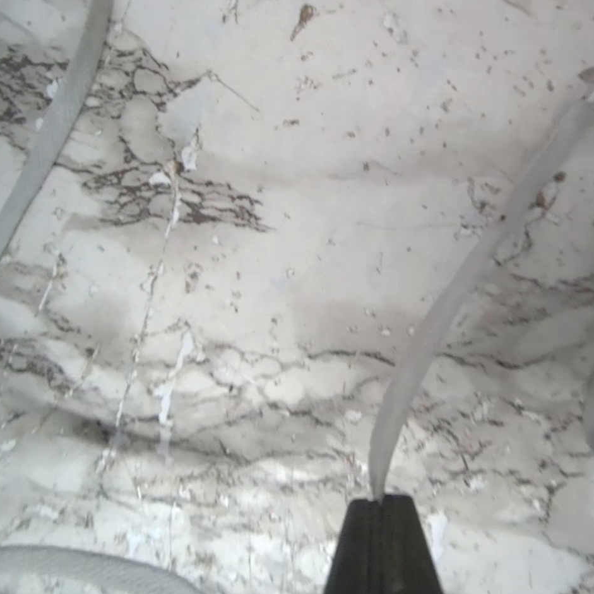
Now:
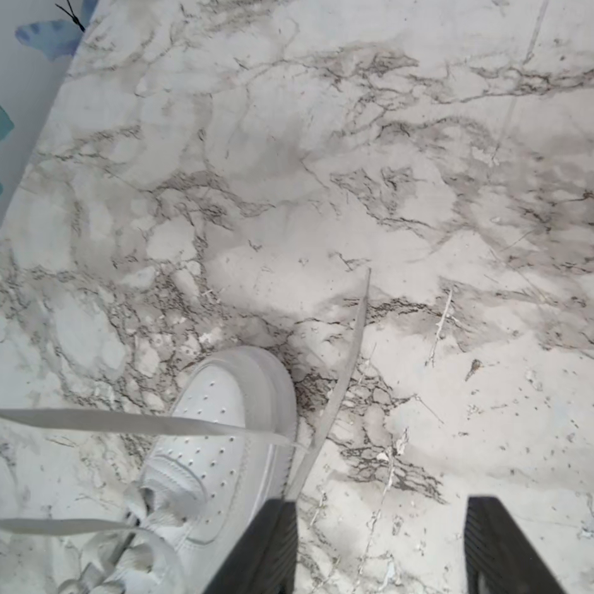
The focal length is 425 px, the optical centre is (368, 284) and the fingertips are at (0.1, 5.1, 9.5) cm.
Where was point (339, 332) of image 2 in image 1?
out of view
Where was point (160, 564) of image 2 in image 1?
out of view
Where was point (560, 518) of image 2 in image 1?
[433, 218]
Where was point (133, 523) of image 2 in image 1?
out of view
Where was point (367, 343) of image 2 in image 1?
out of view
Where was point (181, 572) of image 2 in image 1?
out of view
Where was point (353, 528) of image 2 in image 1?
[118, 296]
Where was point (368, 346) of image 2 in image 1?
[119, 0]
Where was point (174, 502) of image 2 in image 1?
out of view
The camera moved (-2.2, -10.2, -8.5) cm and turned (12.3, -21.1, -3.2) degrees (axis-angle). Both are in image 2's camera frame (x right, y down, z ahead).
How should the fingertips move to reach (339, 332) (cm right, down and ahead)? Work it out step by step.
Match in image 1: out of view, so can't triangulate
Depth ≈ 29.2 cm
Right of the camera ≈ -2.0 cm
Down from the camera ≈ 3.1 cm
Offset = (right, down, depth) - fingertips = (-2.0, 3.1, 29.2) - (0.1, 5.1, 9.5) = (-2.1, -2.0, 19.7) cm
Between the fingers? no
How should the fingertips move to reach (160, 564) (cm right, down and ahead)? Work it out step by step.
Match in image 1: out of view, so can't triangulate
Depth ≈ 21.8 cm
Right of the camera ≈ -10.8 cm
Down from the camera ≈ 13.4 cm
Offset = (right, down, depth) - fingertips = (-10.8, 13.4, 21.8) - (0.1, 5.1, 9.5) = (-10.9, 8.3, 12.3) cm
Between the fingers? no
